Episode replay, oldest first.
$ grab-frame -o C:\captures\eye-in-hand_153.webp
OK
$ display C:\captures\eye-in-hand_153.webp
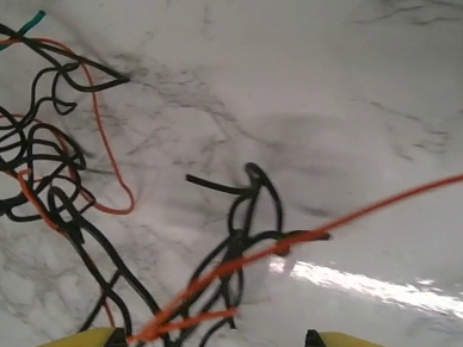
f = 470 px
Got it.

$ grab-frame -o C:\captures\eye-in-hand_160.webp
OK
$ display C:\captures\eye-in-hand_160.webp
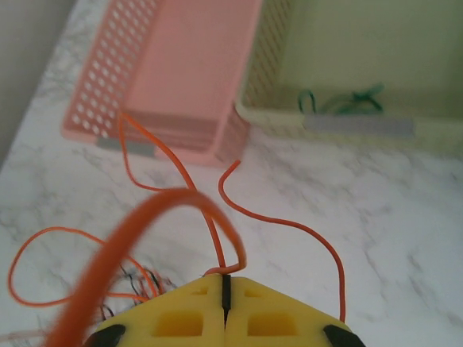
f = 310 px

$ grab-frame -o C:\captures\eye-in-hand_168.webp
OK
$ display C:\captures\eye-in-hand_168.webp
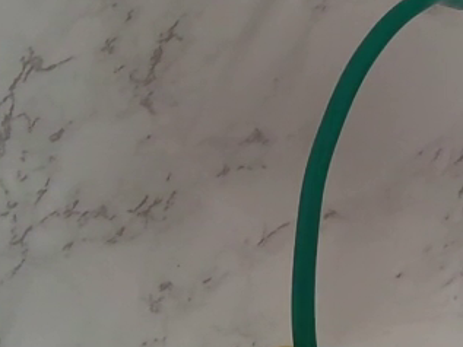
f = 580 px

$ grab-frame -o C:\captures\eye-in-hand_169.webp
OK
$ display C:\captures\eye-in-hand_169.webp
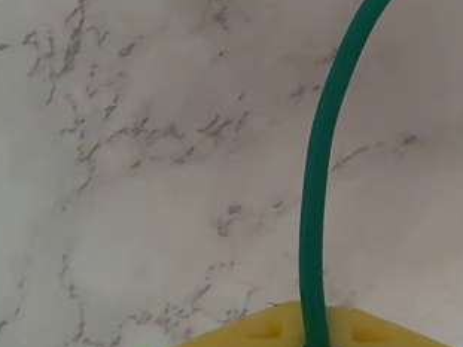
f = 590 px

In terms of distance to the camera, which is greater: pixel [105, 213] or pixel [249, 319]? pixel [105, 213]
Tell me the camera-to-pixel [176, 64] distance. approx. 13.1 centimeters
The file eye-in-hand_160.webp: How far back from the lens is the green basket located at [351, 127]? approx. 24.3 centimeters
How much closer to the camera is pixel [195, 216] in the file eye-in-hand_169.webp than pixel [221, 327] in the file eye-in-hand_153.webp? 8.2 centimeters
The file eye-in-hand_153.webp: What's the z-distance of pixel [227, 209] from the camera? approx. 20.5 centimeters
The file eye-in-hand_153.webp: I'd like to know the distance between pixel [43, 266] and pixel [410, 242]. approx. 21.8 centimeters
